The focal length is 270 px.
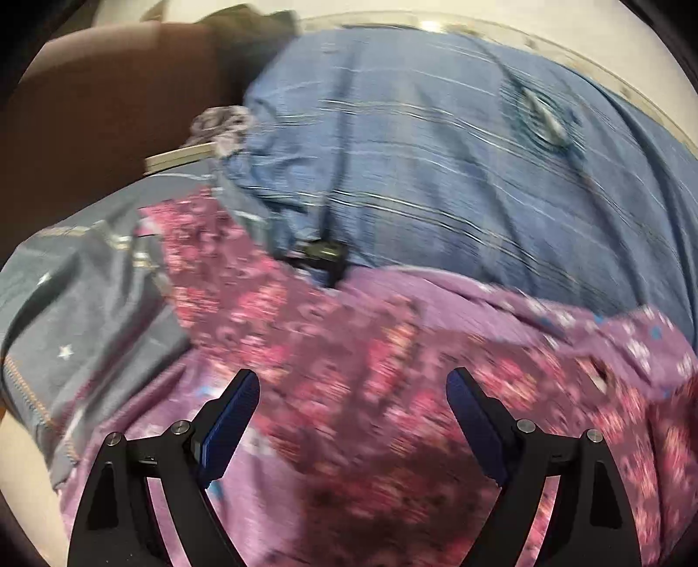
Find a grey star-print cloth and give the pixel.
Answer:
(87, 305)

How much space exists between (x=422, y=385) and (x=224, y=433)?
16.1cm

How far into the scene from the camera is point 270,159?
34.6cm

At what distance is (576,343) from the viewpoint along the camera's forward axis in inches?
9.95

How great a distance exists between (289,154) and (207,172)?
19.4cm

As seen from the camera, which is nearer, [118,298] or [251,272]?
[118,298]

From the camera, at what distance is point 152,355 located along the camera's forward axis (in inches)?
7.64

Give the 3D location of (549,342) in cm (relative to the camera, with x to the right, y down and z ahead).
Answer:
(24.0, 5.3, 25.9)

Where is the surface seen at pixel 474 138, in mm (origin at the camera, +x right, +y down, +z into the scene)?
(151, -194, 261)

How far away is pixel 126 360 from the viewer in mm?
172

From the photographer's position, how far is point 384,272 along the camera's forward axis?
0.33 metres

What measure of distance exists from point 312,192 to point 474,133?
224mm

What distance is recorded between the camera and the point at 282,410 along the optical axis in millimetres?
196

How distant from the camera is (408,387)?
0.20m

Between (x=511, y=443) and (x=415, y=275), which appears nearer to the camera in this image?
(x=511, y=443)

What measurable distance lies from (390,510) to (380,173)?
340mm

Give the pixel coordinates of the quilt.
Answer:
(436,152)

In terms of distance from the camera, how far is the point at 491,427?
0.233 ft

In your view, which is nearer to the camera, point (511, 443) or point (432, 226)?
point (511, 443)

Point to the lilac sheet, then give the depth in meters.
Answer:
[458, 292], 0.302 meters
